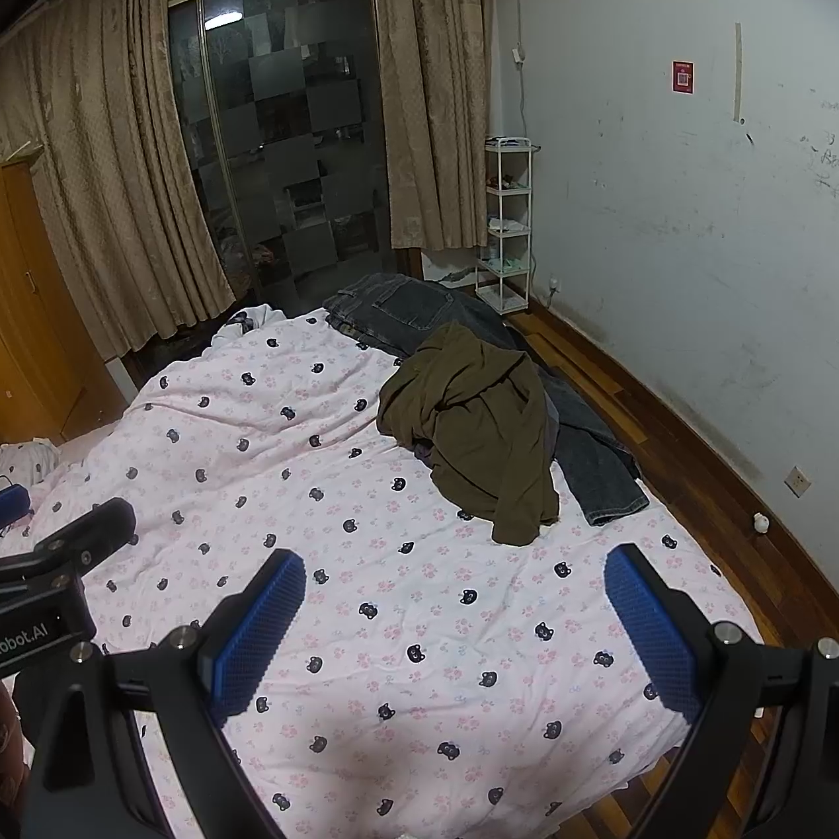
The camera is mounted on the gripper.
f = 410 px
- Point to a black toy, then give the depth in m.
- Black toy not found.
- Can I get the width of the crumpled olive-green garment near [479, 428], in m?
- Around 0.306 metres.
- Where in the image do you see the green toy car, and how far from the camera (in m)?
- No green toy car visible.
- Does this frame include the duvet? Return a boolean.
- True
